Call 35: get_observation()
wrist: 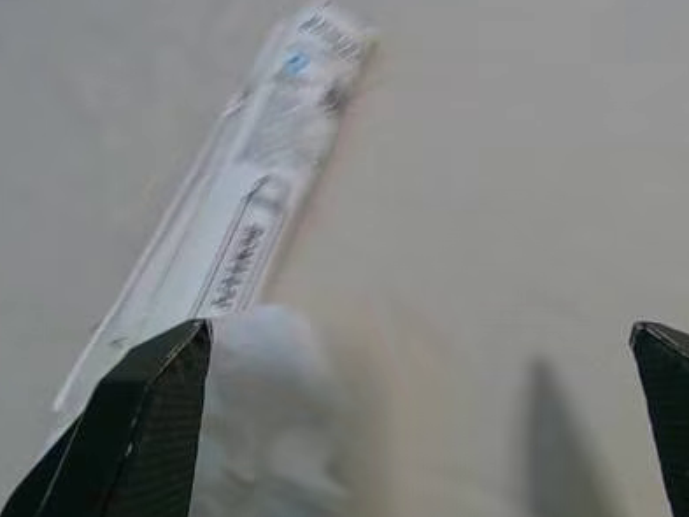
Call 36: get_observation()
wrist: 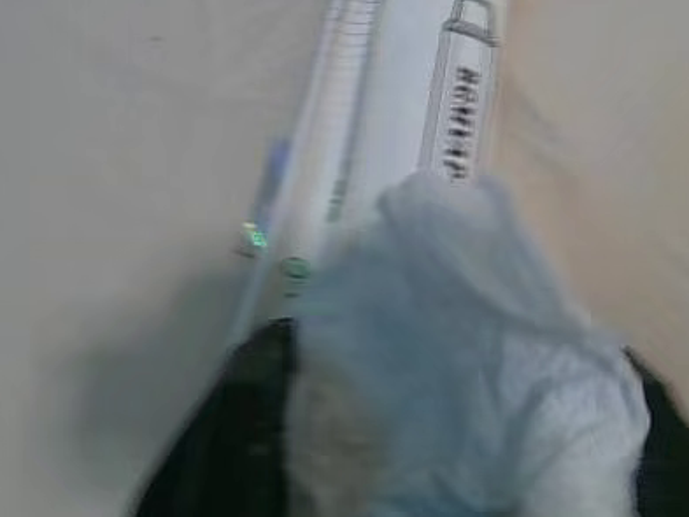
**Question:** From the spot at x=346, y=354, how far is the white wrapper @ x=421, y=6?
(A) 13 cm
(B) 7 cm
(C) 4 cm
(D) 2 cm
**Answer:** (B)

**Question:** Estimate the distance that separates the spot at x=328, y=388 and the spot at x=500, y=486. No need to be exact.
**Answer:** 2 cm

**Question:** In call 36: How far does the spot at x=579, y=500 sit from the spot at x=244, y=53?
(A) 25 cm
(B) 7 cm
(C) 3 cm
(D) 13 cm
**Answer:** (D)

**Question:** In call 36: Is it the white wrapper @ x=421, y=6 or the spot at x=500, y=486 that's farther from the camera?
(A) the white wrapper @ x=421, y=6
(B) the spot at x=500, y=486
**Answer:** (A)

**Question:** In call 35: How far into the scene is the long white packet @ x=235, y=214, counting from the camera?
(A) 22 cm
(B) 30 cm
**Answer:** (A)

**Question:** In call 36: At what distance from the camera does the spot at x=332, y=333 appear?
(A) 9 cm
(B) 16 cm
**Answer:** (A)

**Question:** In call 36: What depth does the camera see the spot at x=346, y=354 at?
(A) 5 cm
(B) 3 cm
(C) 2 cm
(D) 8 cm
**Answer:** (D)

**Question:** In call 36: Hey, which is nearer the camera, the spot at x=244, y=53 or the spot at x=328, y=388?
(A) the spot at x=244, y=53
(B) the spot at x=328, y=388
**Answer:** (B)

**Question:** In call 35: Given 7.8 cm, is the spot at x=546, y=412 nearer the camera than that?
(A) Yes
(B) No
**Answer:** (B)

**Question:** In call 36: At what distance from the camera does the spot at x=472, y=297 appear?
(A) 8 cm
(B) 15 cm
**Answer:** (A)

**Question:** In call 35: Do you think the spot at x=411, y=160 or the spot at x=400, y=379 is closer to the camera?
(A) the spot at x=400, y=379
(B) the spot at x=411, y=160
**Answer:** (A)

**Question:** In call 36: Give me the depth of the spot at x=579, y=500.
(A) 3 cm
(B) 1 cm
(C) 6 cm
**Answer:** (C)

